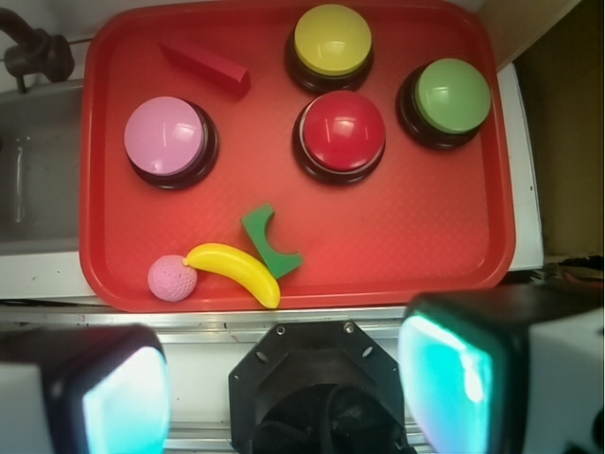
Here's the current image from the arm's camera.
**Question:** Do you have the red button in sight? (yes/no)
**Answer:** Yes.

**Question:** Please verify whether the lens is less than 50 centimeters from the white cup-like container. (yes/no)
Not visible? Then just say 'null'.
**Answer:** null

